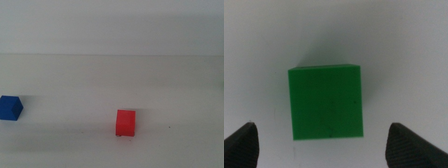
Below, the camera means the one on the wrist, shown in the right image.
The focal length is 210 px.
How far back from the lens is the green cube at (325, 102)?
~14.7 centimeters
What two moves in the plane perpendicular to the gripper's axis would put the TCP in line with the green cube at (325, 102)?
0.4 centimeters right / 0.7 centimeters up
